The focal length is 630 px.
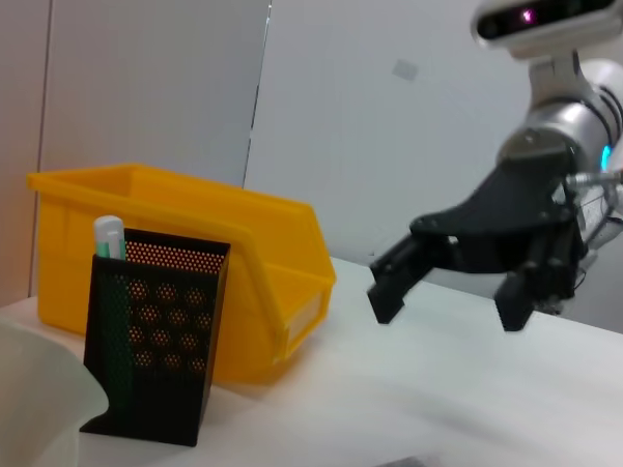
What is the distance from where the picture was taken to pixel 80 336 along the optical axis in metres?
0.498

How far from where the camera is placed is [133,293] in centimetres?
35.4

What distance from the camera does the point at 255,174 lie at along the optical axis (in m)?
0.908

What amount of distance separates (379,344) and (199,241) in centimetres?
24.0

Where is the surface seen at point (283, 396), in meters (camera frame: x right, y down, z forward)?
(-0.020, 0.118, 0.457)

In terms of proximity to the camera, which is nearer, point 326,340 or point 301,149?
point 326,340

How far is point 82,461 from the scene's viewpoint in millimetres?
347

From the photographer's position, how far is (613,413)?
53.2 cm

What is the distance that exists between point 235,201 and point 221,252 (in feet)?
0.484

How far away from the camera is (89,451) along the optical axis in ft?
1.168

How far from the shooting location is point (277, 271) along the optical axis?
0.553 meters

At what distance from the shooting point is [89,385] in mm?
321

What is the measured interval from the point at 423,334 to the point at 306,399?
208mm

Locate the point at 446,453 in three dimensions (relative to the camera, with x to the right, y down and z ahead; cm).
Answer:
(9.0, 14.6, 42.3)

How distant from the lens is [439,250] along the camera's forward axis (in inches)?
14.55

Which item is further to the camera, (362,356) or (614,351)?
(614,351)

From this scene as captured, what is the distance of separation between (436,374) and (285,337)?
17.1cm

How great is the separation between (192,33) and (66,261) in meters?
0.333

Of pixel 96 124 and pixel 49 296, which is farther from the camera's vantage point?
pixel 96 124

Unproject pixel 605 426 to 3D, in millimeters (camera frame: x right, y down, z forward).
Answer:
(233, 153, 507)

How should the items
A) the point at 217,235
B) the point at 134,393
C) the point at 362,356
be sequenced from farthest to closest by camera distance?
the point at 362,356 > the point at 217,235 > the point at 134,393

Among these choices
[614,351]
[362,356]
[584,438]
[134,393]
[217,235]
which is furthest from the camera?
[614,351]

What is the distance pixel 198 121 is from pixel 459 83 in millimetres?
333
